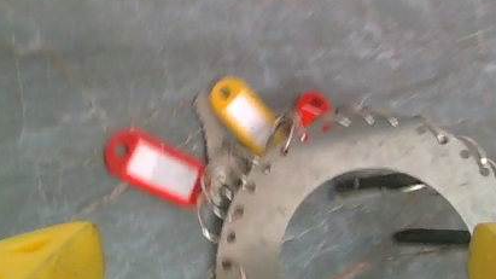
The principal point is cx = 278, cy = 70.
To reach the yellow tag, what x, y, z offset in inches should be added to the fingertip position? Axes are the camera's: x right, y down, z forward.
(-0.7, -0.5, 5.6)
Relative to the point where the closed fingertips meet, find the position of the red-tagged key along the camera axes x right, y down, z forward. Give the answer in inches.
(-2.2, 0.3, 4.4)
